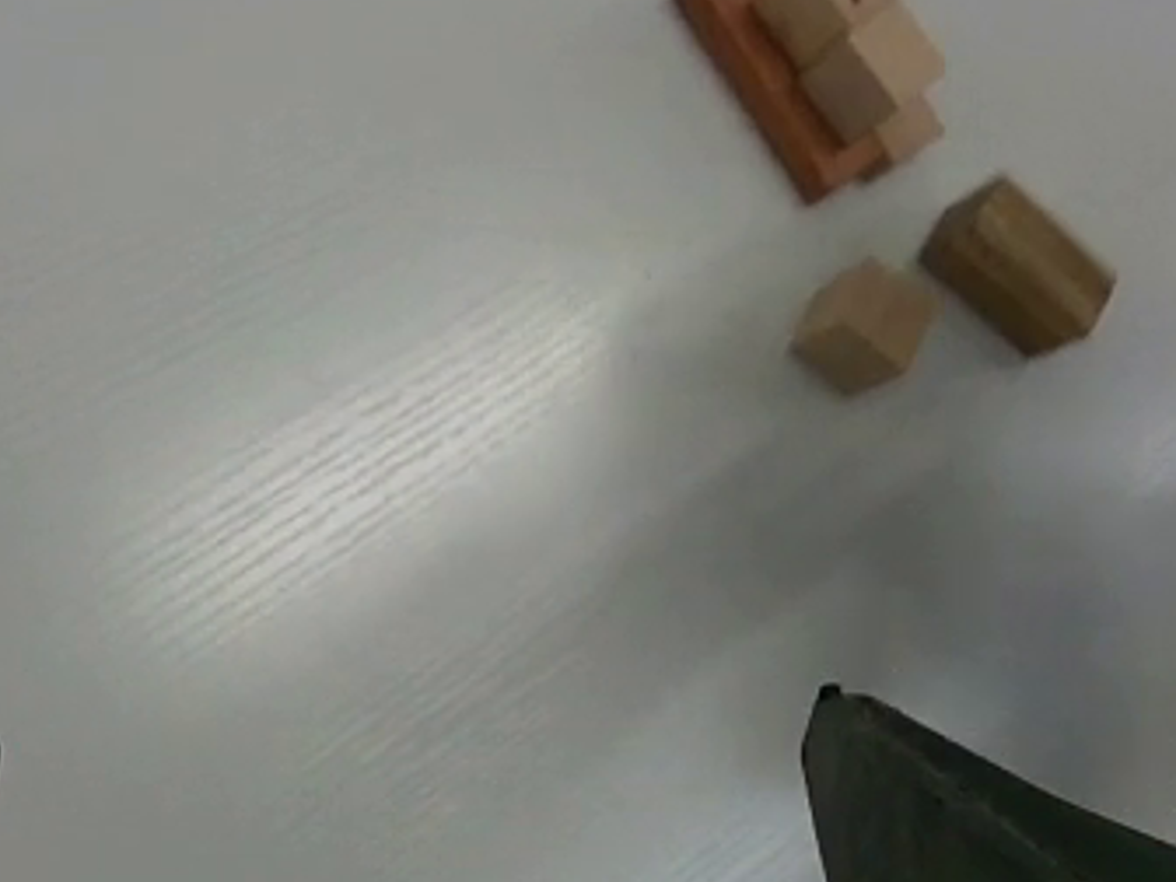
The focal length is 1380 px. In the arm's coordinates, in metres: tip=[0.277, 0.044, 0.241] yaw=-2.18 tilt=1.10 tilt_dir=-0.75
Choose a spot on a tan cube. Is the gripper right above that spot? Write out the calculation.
Tan cube: pixel (862, 323)
Spot straight below the gripper: (189, 806)
Offset right in the image: about 0.210 m
Offset up in the image: about 0.155 m
Image right, in the arm's axes = (cos(yaw), sin(yaw)) = (cos(-2.18), sin(-2.18)) = (-0.572, -0.820)
Image up, in the arm's axes = (-sin(yaw), cos(yaw)) = (0.820, -0.572)
Move = offset right * image right + offset up * image up = 0.210 * (-0.572, -0.820) + 0.155 * (0.820, -0.572) = (0.007, -0.261) m
Goal = tip + move = (0.277, 0.044) + (0.007, -0.261) = (0.284, -0.217) m
Length of the move = sqrt(0.007^2 + (-0.261)^2) = 0.261 m
Lined up (within 0.02 m)? 0.261 >= 0.02, so no
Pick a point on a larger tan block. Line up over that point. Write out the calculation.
Larger tan block: pixel (1016, 264)
Spot straight below the gripper: (189, 806)
Offset right in the image: about 0.275 m
Offset up in the image: about 0.184 m
Image right, in the arm's axes = (cos(yaw), sin(yaw)) = (cos(-2.18), sin(-2.18)) = (-0.572, -0.820)
Image up, in the arm's axes = (-sin(yaw), cos(yaw)) = (0.820, -0.572)
Move = offset right * image right + offset up * image up = 0.275 * (-0.572, -0.820) + 0.184 * (0.820, -0.572) = (-0.006, -0.331) m
Goal = tip + move = (0.277, 0.044) + (-0.006, -0.331) = (0.271, -0.287) m
Length of the move = sqrt((-0.006)^2 + (-0.331)^2) = 0.331 m
Lined up before the move (within 0.02 m)? 0.331 >= 0.02, so no
